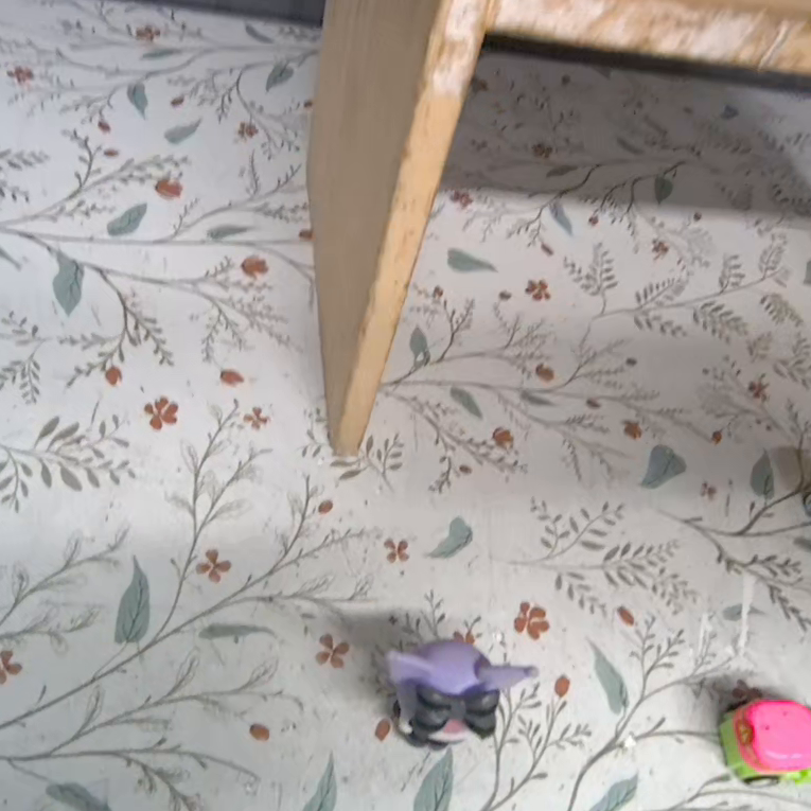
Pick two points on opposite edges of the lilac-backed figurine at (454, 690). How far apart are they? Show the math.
Physical size: about 4.5 cm
Opposite edges: (395, 699), (521, 682)
Size in the image = sqrt((521 - 395)^2 + (699 - 682)^2) = 127 px
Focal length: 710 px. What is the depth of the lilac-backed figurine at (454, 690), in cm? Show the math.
Depth = focal length * physical size / size in the image = 710 * 4.5 / 127 = 25.2 cm
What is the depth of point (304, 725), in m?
0.287
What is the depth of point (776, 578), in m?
0.365
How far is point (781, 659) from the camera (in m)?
0.342
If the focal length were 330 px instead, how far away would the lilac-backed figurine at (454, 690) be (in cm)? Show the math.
Depth = focal length * physical size / size in the image = 330 * 4.5 / 127 = 11.7 cm
